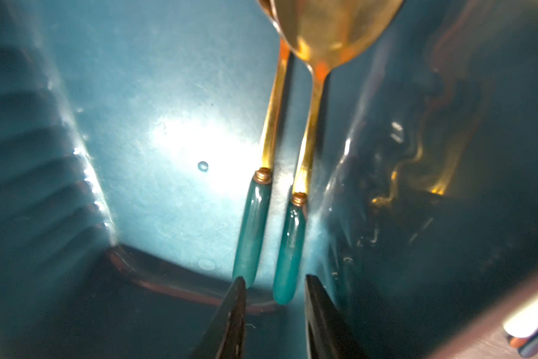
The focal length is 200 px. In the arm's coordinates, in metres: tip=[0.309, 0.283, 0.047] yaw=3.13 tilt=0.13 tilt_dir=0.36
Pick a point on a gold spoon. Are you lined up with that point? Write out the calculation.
Gold spoon: pixel (251, 238)
Spot straight below the gripper: (280, 247)
Gap right in the image ≈ -0.017 m
Gap up in the image ≈ 0.005 m
Image right, in the arm's axes = (cos(yaw), sin(yaw)) = (cos(3.13), sin(3.13)) = (-1.000, 0.012)
Image up, in the arm's axes = (-sin(yaw), cos(yaw)) = (-0.012, -1.000)
Move = gap right * image right + gap up * image up = -0.017 * (-1.000, 0.012) + 0.005 * (-0.012, -1.000) = (0.017, -0.005) m
Goal = tip + move = (0.309, 0.283) + (0.017, -0.005) = (0.326, 0.278) m
Distance to move = sqrt(0.017^2 + (-0.005)^2) = 0.018 m
Lined up (within 0.02 m)? 0.018 < 0.02, so yes
